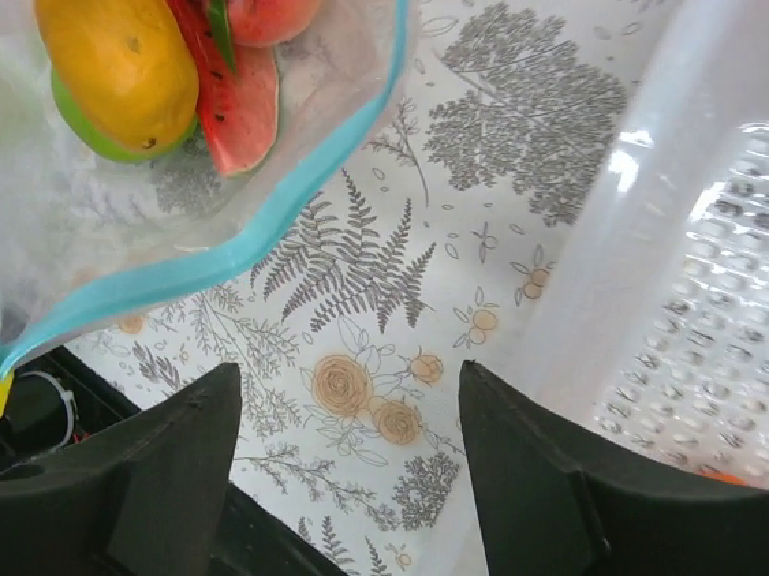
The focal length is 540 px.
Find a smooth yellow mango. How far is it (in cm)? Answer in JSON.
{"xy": [118, 52], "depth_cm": 22.2}
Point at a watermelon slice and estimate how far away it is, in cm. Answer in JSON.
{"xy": [236, 107], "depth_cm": 28.7}
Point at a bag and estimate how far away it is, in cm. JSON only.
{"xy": [55, 240], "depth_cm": 41.3}
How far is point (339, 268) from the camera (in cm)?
31.9
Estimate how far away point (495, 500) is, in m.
0.114
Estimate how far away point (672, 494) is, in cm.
6.2
